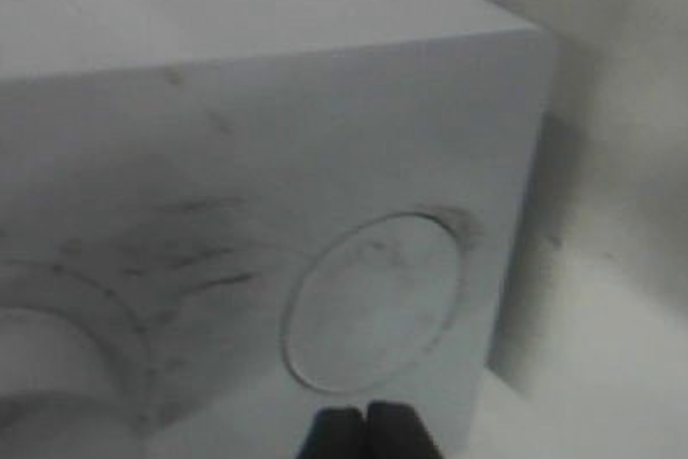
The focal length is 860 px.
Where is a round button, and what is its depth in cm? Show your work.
Location: (376, 300)
Endpoints: (290, 365), (456, 241)
Apparent span = sqrt((456 - 290)^2 + (365 - 241)^2) = 207 px
Actual span ≈ 3.5 cm
Distance = focal length * actual span / apparent span = 860 * 3.5 / 207 = 14.5 cm
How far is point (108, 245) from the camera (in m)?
0.112
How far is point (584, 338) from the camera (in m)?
0.170
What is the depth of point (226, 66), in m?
0.109
